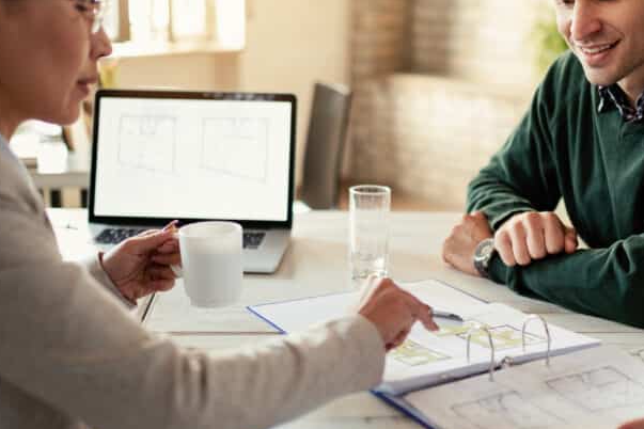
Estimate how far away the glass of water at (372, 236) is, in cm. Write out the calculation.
Endpoints: (362, 184), (362, 287)
Actual span ≈ 17.8 cm
Span in the image = 287 − 184 = 103 px
Focal length ≈ 1050 px
Depth = focal length × actual span ÷ span in the image = 1050 × 17.8 ÷ 103 = 181.5 cm
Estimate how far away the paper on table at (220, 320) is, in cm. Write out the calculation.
Endpoints: (143, 322), (266, 322)
Actual span ≈ 18.2 cm
Span in the image = 266 − 143 = 123 px
Depth = focal length × actual span ÷ span in the image = 1050 × 18.2 ÷ 123 = 155.4 cm
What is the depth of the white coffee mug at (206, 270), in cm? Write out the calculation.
Endpoints: (210, 221), (210, 308)
Actual span ≈ 13.0 cm
Span in the image = 308 − 221 = 87 px
Depth = focal length × actual span ÷ span in the image = 1050 × 13.0 ÷ 87 = 156.9 cm
